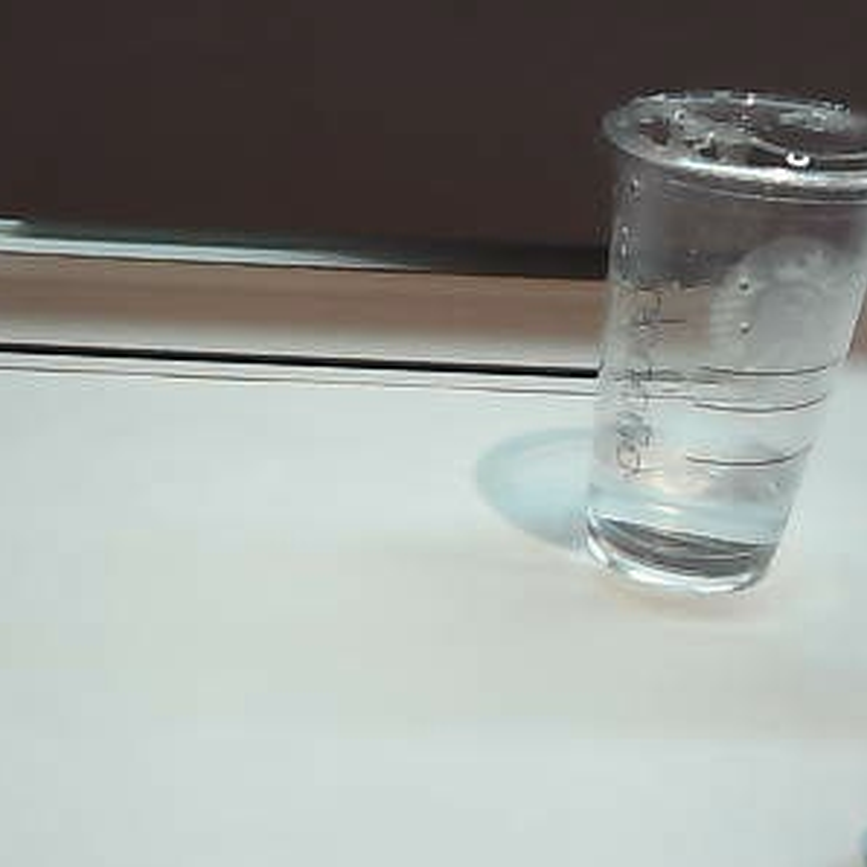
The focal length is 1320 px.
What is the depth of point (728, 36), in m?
0.64
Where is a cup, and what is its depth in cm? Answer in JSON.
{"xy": [752, 199], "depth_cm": 36.9}
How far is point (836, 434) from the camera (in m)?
0.56
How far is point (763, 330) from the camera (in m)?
0.39
